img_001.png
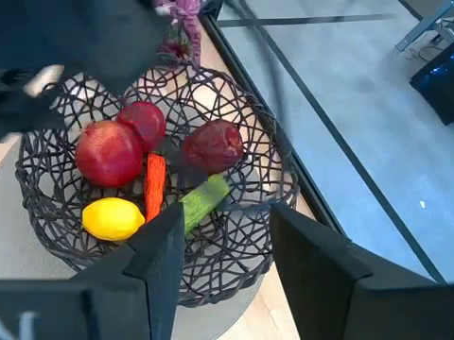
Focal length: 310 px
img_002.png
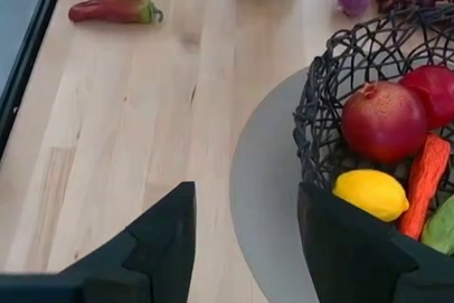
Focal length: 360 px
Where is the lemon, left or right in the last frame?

right

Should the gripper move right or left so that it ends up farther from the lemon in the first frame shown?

right

